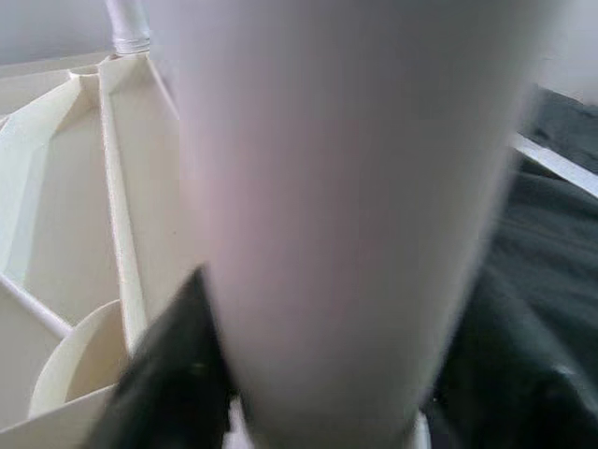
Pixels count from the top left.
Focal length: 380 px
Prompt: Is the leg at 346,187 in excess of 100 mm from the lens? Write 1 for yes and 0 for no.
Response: 0

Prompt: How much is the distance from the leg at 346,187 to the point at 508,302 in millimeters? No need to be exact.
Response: 34 mm

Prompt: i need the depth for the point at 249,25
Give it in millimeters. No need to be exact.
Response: 51 mm

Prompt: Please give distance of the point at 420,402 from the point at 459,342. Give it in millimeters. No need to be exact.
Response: 13 mm

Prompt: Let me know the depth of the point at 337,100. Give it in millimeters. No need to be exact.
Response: 49 mm

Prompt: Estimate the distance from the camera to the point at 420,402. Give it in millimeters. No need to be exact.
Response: 66 mm

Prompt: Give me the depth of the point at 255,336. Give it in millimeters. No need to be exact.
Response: 58 mm

